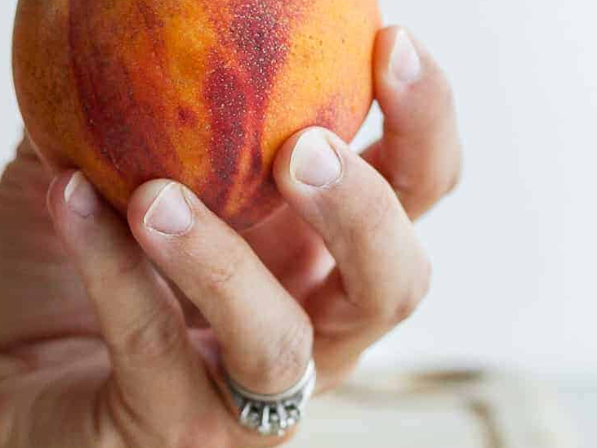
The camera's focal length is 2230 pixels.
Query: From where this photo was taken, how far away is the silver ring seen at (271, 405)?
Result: About 47.0 centimetres
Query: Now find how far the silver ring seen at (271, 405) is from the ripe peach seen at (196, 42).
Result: About 9.2 centimetres
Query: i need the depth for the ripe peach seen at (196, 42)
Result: About 41.5 centimetres
